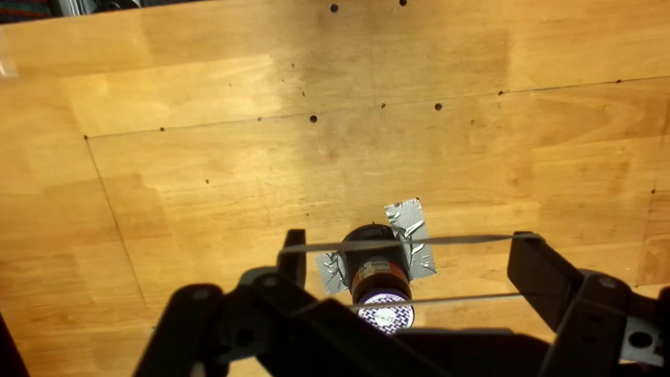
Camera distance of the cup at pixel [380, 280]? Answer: 17.1 inches
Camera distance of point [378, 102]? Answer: 19.0 inches
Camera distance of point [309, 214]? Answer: 21.2 inches
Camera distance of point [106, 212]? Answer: 21.5 inches
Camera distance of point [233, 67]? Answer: 18.5 inches
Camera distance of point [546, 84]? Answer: 18.6 inches
